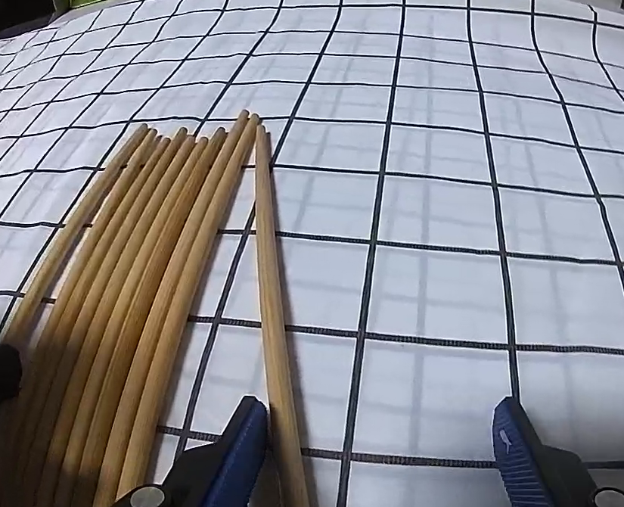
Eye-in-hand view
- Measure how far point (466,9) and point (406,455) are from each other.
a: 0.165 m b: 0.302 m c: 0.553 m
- b: 0.302 m
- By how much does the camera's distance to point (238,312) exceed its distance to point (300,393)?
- 0.021 m
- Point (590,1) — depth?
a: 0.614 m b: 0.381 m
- b: 0.381 m
